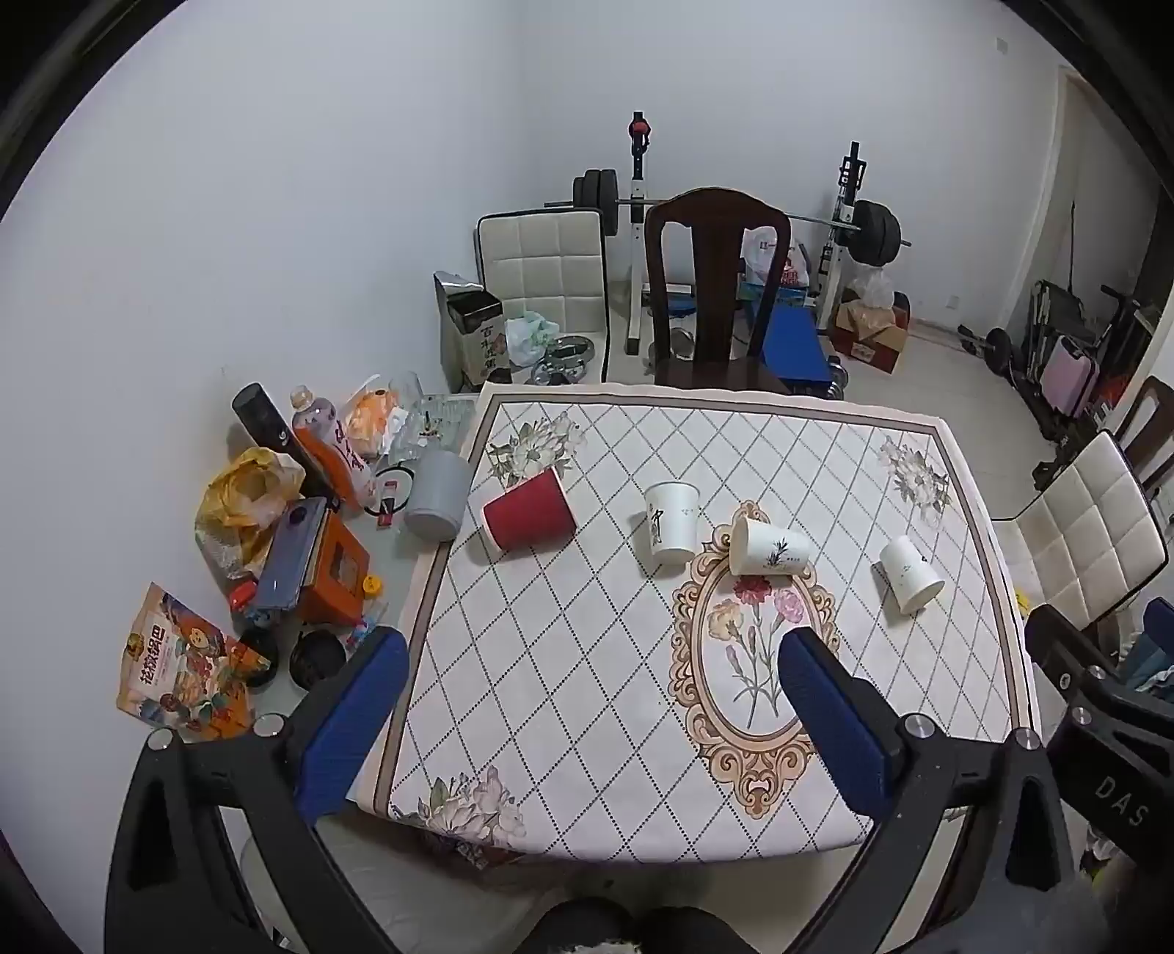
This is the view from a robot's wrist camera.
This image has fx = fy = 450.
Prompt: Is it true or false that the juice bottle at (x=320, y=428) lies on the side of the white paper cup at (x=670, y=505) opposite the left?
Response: false

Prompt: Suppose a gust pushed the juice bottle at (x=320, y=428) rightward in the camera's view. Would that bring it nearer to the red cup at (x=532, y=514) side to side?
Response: yes

